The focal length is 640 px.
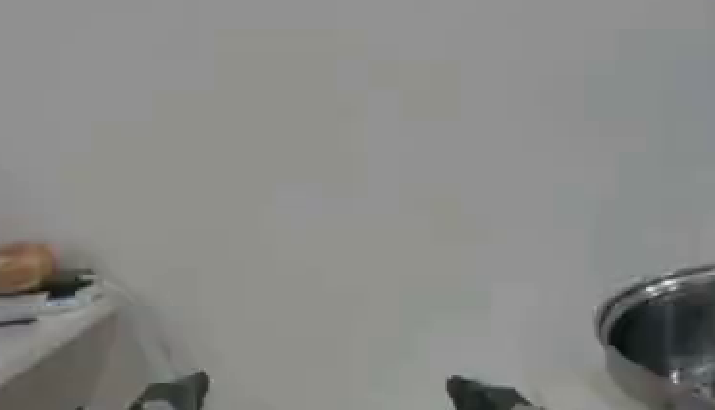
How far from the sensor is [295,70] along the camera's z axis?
0.723 m

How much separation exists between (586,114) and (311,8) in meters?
0.317

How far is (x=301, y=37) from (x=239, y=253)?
259 mm

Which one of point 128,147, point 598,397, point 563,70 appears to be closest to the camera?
point 598,397

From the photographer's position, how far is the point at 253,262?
0.748 meters

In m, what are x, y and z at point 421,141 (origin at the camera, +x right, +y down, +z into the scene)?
(0.068, -0.069, 0.714)

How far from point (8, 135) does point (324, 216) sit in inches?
16.35

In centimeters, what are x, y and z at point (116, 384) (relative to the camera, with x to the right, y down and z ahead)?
(-30.9, 22.9, 78.0)

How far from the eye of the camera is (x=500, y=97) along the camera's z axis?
0.699 meters

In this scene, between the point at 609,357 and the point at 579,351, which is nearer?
the point at 609,357

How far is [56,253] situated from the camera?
77.2cm

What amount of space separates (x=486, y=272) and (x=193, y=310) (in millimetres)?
350

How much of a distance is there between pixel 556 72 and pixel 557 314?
26.1 centimetres

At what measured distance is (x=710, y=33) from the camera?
26.05 inches

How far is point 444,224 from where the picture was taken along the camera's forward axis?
72.0 centimetres

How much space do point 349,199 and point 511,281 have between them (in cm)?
20.2

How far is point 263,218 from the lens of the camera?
2.435 ft

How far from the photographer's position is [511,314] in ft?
2.363

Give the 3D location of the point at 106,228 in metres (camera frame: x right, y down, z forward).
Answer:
(-0.311, 0.029, 0.764)

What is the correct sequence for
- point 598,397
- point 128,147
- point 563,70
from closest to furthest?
point 598,397 → point 563,70 → point 128,147

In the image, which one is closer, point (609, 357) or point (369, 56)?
point (609, 357)

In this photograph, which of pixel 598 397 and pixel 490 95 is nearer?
pixel 598 397

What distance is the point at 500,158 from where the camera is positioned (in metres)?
0.705
